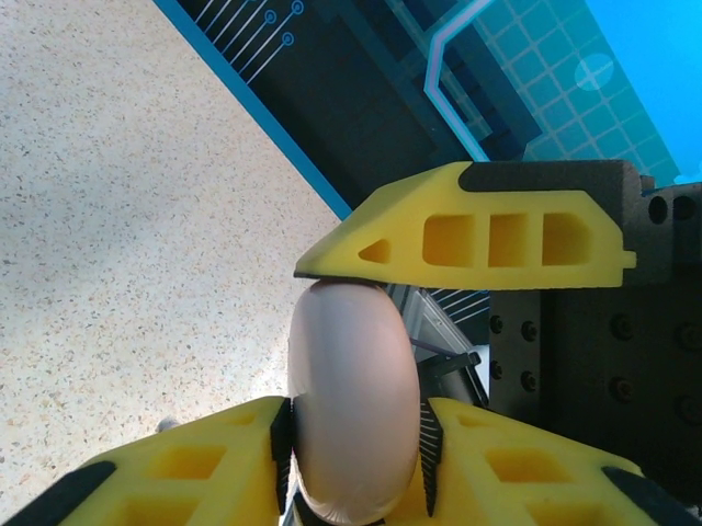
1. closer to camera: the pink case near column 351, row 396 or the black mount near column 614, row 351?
The nearer one is the pink case.
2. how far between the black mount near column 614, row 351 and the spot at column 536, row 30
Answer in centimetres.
My estimate is 54.0 cm.
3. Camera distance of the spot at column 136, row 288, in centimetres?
35.8 cm, roughly.
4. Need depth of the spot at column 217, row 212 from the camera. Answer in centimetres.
Maybe 47.0 cm.
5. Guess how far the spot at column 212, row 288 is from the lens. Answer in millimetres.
It's 417 mm away.
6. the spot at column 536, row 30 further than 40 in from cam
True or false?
false
